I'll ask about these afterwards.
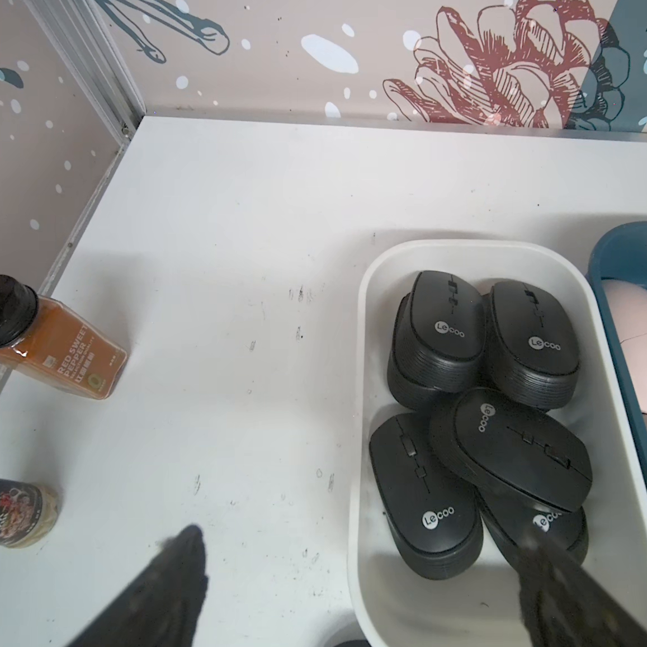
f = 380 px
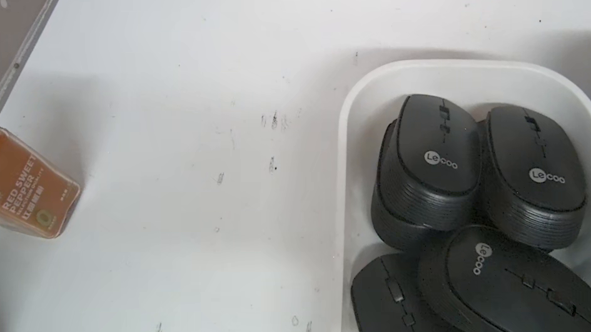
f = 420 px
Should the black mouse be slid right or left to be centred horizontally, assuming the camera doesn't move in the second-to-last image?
left

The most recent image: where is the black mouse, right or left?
right

